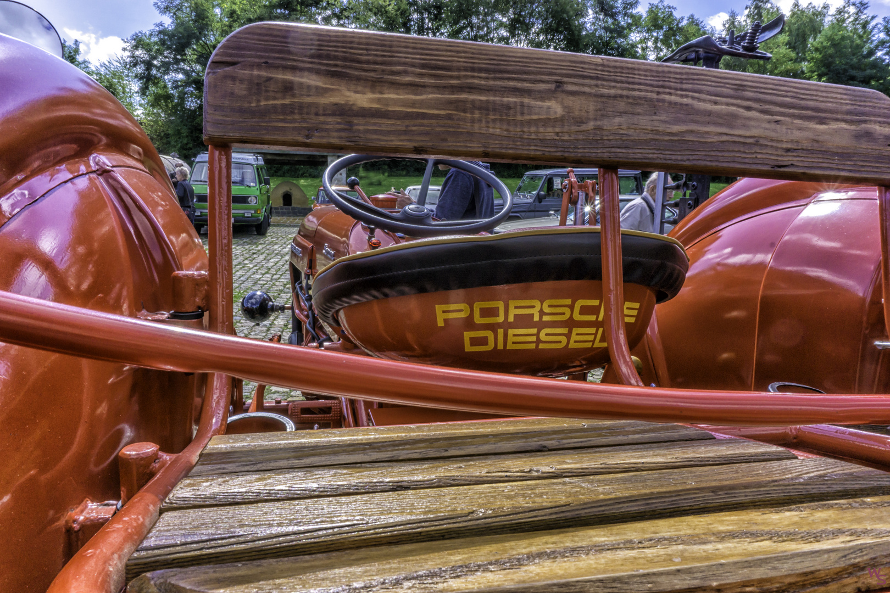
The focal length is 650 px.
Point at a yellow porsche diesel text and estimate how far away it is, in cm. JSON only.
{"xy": [529, 317], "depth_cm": 85.8}
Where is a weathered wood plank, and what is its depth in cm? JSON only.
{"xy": [459, 470], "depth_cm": 65.8}
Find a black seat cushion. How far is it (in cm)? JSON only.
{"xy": [494, 264], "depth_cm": 82.9}
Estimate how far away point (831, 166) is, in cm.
92.8
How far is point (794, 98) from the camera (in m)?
0.919
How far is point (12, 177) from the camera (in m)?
0.736
